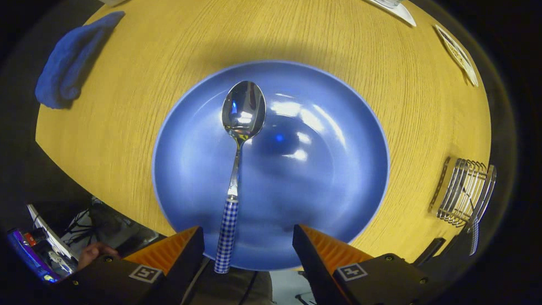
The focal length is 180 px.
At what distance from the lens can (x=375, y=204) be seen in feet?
0.471

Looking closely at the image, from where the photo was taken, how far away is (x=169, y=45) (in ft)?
0.478

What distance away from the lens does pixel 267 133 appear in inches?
5.86

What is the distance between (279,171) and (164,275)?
0.123 metres

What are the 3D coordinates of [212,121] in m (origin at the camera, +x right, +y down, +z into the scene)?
(-0.047, -0.030, 0.142)

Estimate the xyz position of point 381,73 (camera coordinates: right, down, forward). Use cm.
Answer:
(12.3, -9.9, 15.2)

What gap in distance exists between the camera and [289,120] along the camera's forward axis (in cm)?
14.9

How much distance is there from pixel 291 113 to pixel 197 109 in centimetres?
7.7

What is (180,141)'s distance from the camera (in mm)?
137

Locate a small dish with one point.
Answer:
(457,52)

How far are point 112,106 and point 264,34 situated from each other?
198 millimetres

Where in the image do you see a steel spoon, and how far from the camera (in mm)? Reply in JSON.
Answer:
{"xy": [239, 141], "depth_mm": 144}

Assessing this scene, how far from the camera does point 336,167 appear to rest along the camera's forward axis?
153 millimetres

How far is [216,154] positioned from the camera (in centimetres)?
14.7

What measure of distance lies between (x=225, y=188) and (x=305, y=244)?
8.6 centimetres

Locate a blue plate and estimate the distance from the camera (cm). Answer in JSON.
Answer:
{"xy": [335, 174], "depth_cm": 15.4}

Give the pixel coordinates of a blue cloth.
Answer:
(69, 61)

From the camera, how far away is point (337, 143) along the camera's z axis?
151 mm

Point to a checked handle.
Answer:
(473, 232)

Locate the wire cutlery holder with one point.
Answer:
[463,192]

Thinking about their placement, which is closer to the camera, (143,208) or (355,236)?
(355,236)
